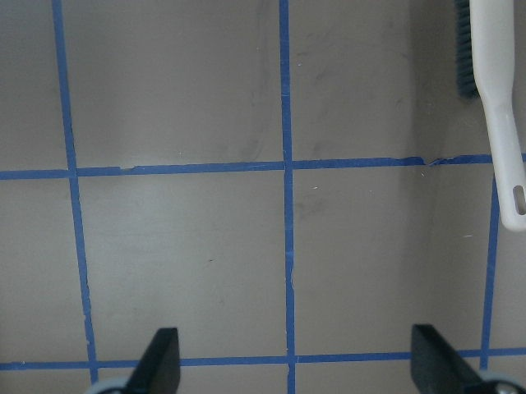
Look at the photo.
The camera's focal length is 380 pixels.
<question>Given the gripper's current pointing direction, how far ahead of the fingertips is the brush handle located at (491, 16)?</question>
<answer>approximately 211 mm</answer>
<question>What's the vertical misalignment between the gripper heading and the brush handle located at (491, 16), seen in the wrist cam?</question>
<answer>209 mm up</answer>
<question>What's the lateral misalignment of the brush handle located at (491, 16) relative to the jaws?</question>
<answer>199 mm to the right</answer>
